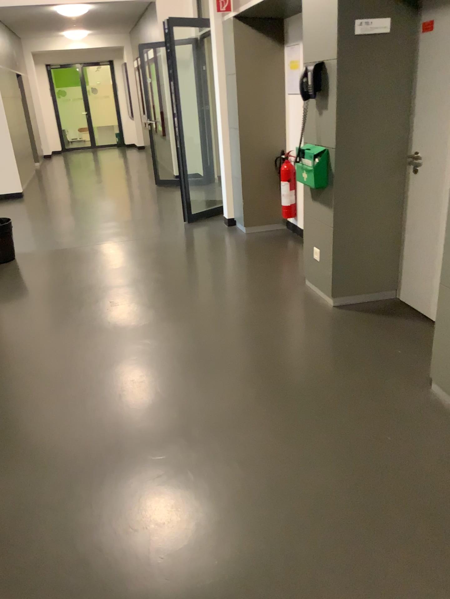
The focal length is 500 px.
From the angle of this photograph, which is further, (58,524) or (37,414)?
(37,414)

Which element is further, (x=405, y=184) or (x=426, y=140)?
(x=405, y=184)

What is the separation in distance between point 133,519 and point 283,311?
1.94 metres

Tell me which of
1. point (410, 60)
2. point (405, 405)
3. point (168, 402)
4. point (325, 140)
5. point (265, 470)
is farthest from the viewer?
point (325, 140)

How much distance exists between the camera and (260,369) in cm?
281

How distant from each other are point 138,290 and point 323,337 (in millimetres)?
1653

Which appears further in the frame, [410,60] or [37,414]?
[410,60]

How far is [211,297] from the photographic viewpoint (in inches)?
150

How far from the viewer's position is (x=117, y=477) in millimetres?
2088

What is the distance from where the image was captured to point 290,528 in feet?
5.85

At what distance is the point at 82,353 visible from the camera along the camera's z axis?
123 inches

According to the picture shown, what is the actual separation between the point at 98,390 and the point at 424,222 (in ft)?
7.28

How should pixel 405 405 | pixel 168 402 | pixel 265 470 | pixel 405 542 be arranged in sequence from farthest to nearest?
pixel 168 402 → pixel 405 405 → pixel 265 470 → pixel 405 542

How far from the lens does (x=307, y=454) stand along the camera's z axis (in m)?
2.14

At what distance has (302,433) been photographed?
2.27 m

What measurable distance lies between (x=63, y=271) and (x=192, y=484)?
308 centimetres

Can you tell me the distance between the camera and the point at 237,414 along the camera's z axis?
8.02ft

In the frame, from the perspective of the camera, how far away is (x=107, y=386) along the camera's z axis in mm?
2758

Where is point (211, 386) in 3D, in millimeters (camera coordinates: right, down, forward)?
(-71, 506, 2693)

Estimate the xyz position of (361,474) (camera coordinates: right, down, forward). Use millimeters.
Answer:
(553, 736, 2004)

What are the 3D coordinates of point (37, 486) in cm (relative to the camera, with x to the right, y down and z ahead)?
(-78, 81, 207)

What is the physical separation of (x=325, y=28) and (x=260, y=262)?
6.50 ft

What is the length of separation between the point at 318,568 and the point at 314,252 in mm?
2402
